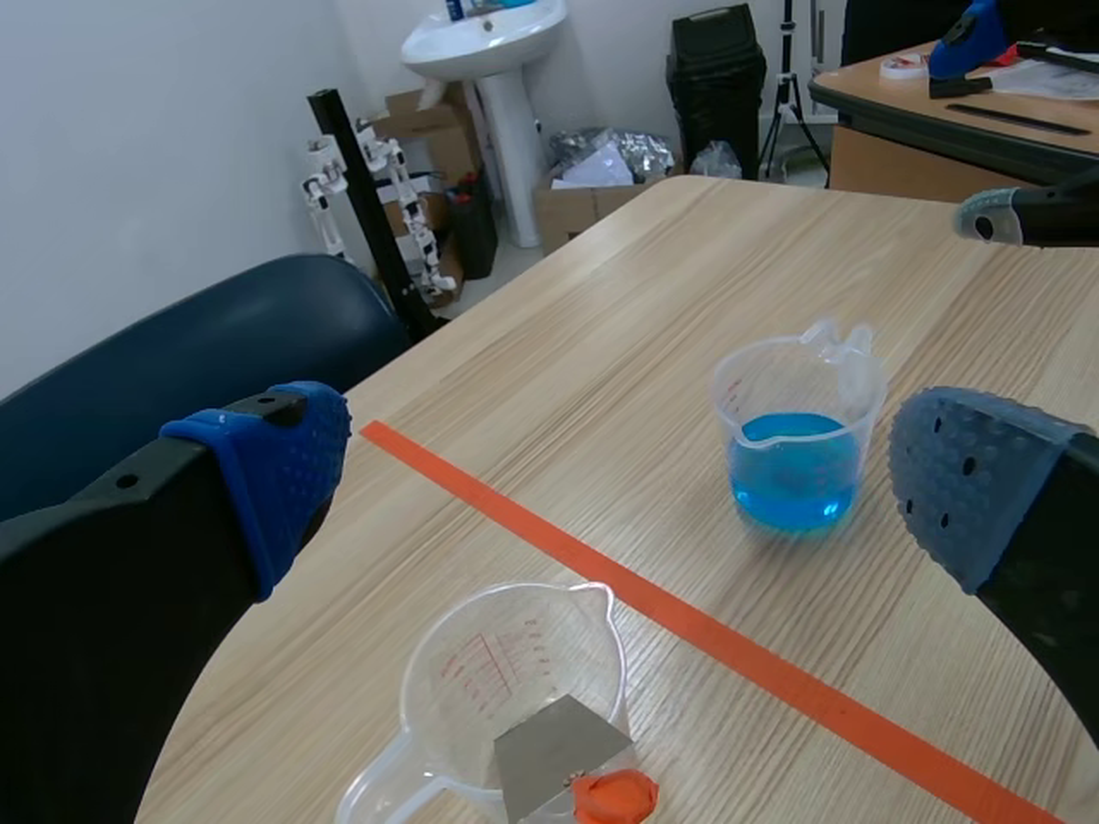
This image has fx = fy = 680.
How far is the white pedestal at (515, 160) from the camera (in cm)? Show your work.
Physical size ≈ 16.9 cm
Opposite edges: (498, 164), (543, 154)
Apparent size = sqrt((543 - 498)^2 + (164 - 154)^2) = 46 px
Distance from the camera = focal length * physical size / apparent size = 680 * 16.9 / 46 = 249.8 cm
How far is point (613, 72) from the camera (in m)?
2.403
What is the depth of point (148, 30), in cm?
136.9
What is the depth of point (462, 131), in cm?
240.4
